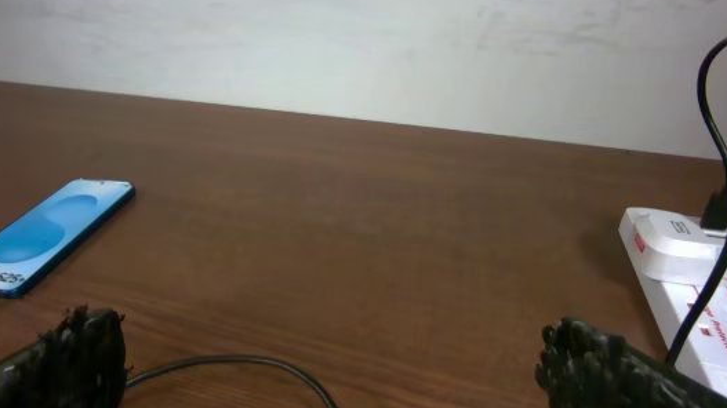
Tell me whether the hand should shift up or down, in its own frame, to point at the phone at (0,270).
down

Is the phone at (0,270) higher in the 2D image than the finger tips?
yes

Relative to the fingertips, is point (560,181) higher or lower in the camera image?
higher

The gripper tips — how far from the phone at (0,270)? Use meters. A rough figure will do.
0.37

